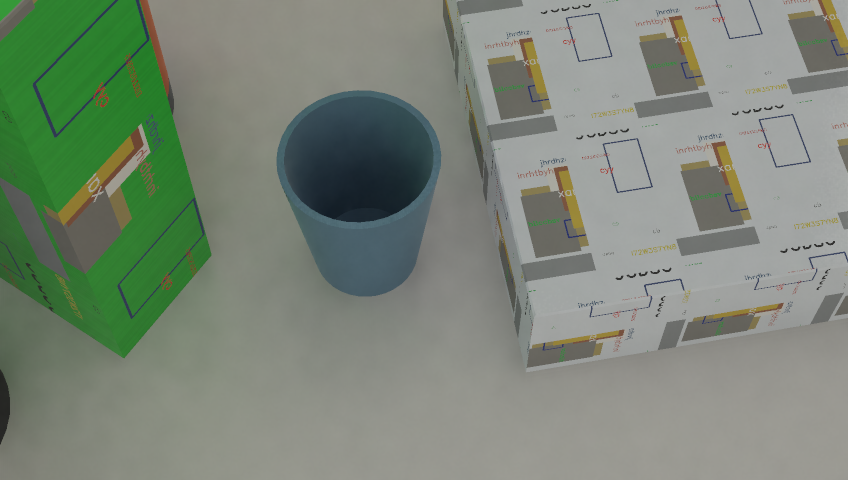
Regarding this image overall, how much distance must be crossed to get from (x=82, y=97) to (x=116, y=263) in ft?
0.322

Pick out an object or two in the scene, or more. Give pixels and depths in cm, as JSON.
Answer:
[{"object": "cup", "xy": [361, 181], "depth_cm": 61.1}]

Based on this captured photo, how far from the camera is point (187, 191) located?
566 millimetres

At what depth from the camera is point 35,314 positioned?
60.4 centimetres

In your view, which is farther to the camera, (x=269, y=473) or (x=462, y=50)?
(x=462, y=50)

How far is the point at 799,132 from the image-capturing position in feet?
1.921

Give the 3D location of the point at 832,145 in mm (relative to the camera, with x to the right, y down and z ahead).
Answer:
(171, -39, 582)

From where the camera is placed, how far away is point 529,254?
21.94 inches

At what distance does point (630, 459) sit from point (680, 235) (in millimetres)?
94

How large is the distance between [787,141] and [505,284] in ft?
0.439

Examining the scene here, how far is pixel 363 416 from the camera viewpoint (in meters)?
0.580

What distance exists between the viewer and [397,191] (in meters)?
0.609

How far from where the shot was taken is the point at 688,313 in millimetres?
567

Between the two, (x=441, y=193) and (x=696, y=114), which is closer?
(x=696, y=114)

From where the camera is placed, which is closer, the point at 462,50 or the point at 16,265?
the point at 16,265

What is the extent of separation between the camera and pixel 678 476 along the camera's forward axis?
1.860 feet

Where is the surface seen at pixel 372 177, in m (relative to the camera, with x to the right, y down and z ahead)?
(-0.022, -0.027, 0.608)

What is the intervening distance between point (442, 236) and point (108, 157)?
0.577ft
